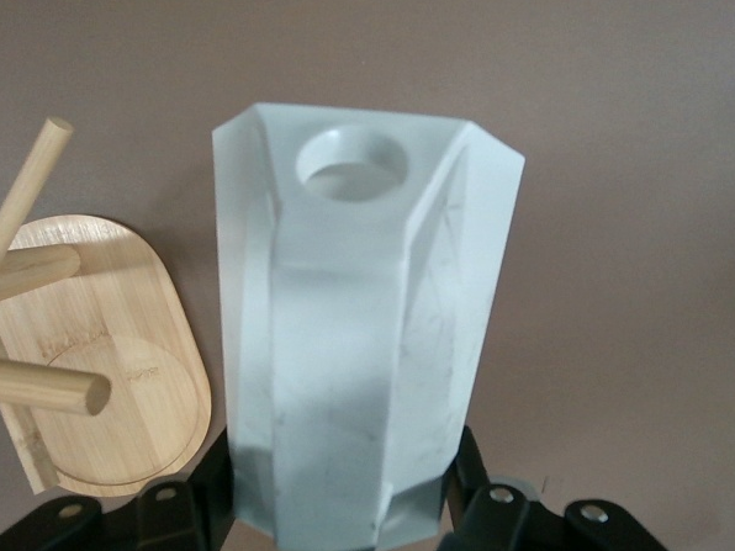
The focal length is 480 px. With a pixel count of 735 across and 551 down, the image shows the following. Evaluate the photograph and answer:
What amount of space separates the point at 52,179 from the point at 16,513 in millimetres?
253

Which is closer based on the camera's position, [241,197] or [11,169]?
[241,197]

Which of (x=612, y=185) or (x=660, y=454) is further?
(x=660, y=454)

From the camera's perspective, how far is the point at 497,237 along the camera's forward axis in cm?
10.2

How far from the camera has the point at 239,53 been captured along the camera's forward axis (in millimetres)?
373

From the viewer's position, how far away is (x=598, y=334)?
1.646 feet

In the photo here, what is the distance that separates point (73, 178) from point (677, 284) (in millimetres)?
595

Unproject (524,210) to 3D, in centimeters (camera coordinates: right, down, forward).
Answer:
(15.2, -6.3, 46.0)

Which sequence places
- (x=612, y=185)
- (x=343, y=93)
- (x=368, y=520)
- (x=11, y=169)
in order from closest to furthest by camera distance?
(x=368, y=520)
(x=11, y=169)
(x=343, y=93)
(x=612, y=185)

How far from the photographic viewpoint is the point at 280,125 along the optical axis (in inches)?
3.73

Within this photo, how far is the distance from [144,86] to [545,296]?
399 millimetres

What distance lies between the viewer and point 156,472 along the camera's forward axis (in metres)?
0.378

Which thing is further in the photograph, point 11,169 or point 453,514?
point 11,169

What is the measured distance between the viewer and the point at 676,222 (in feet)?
1.697

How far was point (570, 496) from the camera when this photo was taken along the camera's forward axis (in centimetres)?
51.4

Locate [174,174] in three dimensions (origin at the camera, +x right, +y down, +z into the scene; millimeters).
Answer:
(-147, -77, 368)

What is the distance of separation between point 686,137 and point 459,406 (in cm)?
54.3

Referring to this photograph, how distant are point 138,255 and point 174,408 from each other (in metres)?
0.123

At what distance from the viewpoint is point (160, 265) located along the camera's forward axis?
363 mm

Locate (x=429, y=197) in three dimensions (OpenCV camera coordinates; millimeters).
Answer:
(11, -14, 87)

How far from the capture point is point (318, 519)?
10.8cm

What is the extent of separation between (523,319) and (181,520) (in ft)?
1.379

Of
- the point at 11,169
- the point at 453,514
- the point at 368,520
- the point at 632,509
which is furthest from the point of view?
the point at 632,509
